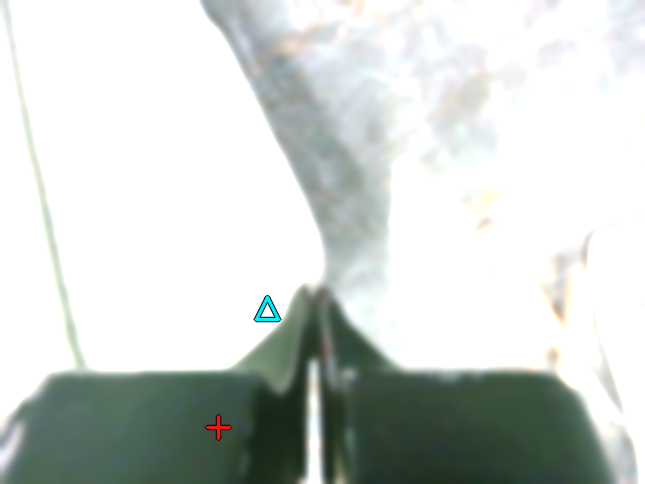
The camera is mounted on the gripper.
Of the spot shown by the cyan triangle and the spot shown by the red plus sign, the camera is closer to the spot shown by the red plus sign.
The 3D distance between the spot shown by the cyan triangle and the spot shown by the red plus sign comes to 166 mm.
